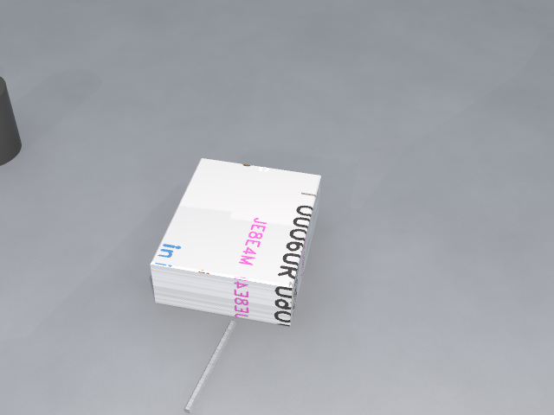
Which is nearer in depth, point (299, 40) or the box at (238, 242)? The box at (238, 242)
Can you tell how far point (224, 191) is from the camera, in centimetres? Around 38.2 cm
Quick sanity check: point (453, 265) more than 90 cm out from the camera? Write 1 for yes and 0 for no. 0
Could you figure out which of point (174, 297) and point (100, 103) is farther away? Point (100, 103)
